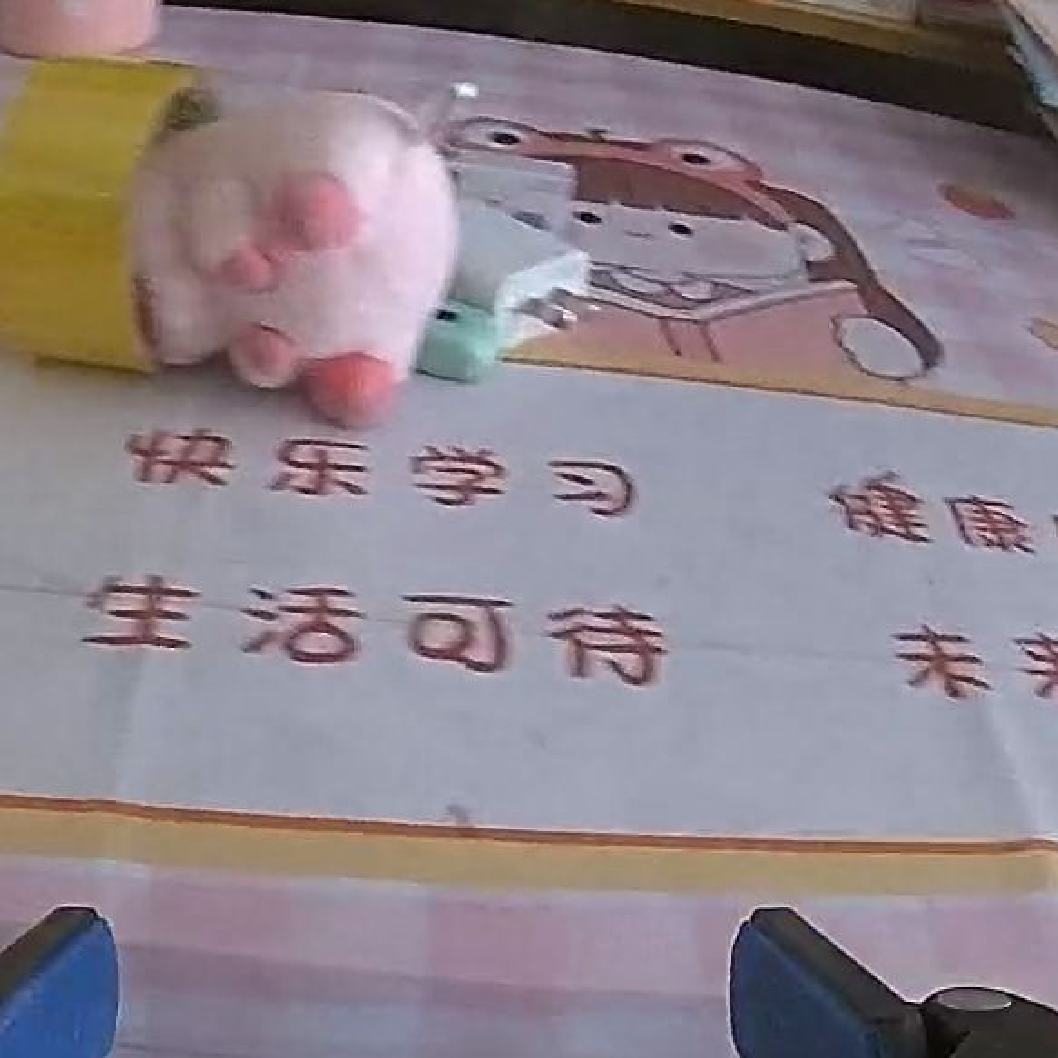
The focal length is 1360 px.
In 'from the camera, the pink plush toy seen at (287, 227) is on the ___ of the yellow tape roll seen at (57, 253)', which option is correct, left or right?
right
If the yellow tape roll seen at (57, 253) stays put and the pink plush toy seen at (287, 227) is nudged so they separate, which way is the pink plush toy seen at (287, 227) nudged, right or left, as the camera sees it?
right
